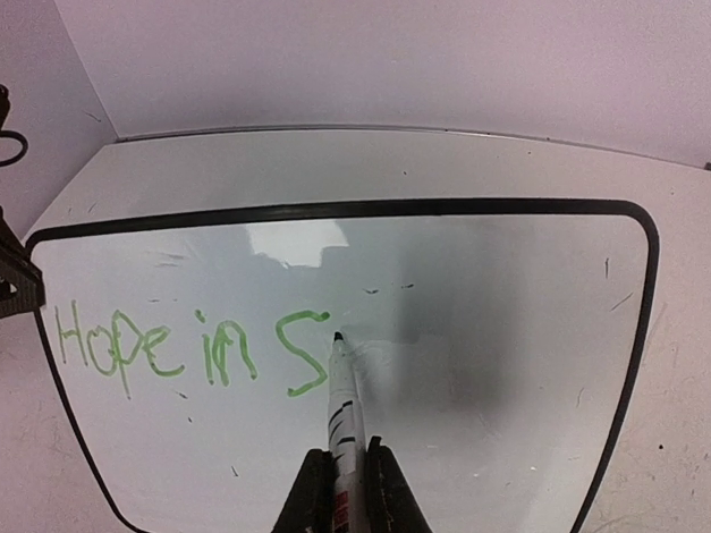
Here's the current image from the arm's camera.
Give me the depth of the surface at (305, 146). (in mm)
531 mm
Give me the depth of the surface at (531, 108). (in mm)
481 mm
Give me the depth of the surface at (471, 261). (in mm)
133 mm
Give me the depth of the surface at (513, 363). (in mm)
142 mm
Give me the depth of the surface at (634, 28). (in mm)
337 mm
